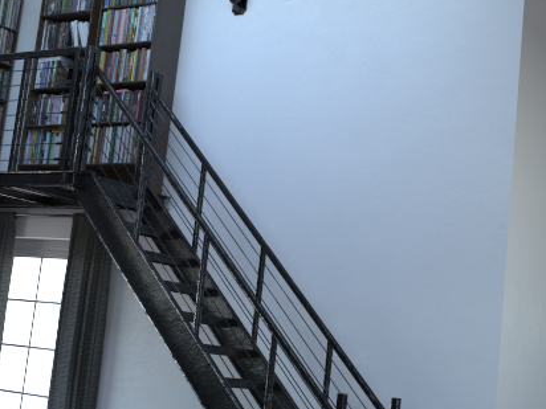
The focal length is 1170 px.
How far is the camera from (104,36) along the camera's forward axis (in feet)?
27.5

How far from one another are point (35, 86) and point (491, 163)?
12.1 ft

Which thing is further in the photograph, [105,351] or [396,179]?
[105,351]

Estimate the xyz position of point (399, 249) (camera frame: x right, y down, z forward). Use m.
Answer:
(0.75, 0.27, 7.02)

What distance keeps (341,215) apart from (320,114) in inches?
27.3

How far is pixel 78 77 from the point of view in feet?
24.8

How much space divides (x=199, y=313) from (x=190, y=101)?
1986 mm

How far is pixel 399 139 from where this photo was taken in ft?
23.4

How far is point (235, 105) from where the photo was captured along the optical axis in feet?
26.1

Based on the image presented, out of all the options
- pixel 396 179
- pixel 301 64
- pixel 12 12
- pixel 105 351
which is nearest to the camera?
pixel 396 179

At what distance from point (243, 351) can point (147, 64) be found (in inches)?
87.7

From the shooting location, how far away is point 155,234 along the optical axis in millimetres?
7554

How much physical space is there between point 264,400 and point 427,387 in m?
0.98

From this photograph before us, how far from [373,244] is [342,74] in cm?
113

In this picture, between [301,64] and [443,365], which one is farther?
[301,64]

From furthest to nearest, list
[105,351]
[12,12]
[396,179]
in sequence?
1. [12,12]
2. [105,351]
3. [396,179]

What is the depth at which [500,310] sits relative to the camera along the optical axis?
6585 millimetres

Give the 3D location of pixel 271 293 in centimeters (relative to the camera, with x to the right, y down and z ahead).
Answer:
(-1, 53, 715)

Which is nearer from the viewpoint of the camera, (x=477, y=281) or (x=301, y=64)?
(x=477, y=281)

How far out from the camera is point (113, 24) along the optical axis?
8378 millimetres

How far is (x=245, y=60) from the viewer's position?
26.1 feet

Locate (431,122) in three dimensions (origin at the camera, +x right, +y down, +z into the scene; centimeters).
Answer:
(95, -49, 704)

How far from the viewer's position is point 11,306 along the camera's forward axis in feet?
29.8
